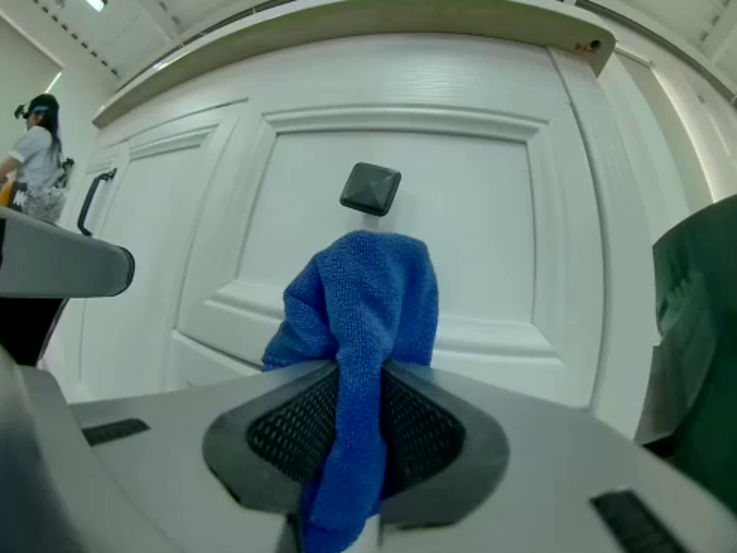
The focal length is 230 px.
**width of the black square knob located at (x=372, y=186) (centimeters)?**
3.0 centimeters

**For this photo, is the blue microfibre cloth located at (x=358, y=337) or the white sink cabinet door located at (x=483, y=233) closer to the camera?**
the blue microfibre cloth

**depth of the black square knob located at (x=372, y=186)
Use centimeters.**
12.6 centimeters

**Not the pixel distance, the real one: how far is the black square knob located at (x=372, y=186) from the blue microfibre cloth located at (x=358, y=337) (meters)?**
0.081 meters

